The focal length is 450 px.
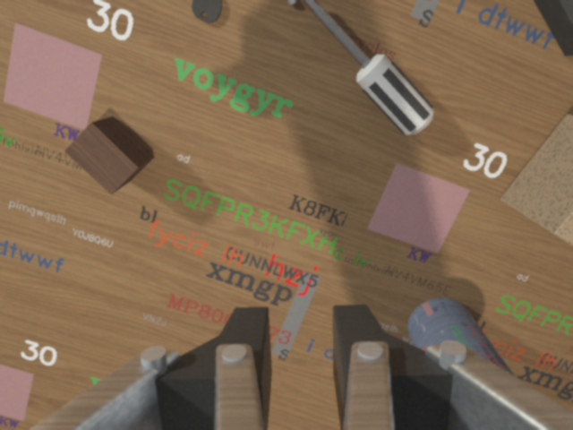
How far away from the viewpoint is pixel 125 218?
0.351 metres

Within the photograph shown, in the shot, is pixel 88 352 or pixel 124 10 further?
pixel 88 352

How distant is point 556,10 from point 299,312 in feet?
0.922

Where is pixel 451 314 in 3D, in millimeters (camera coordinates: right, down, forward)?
(126, 76, 339)

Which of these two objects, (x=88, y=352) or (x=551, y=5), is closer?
(x=551, y=5)

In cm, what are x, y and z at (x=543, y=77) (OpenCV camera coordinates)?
(18.0, -9.7, 31.3)

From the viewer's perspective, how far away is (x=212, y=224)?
1.154 feet

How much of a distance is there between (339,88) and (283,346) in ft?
0.719

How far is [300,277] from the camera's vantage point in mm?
365

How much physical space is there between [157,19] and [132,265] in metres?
0.189

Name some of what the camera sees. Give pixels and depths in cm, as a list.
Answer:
- screwdriver [381, 81]: 29.2 cm
- block [109, 153]: 29.7 cm

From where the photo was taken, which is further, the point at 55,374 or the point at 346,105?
the point at 55,374

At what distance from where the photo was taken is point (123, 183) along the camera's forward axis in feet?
0.998

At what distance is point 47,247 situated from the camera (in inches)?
14.18

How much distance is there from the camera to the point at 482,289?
366mm

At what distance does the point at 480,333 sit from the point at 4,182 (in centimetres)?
37.4

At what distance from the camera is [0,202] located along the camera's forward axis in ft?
1.143

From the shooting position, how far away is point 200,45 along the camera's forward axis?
1.017ft
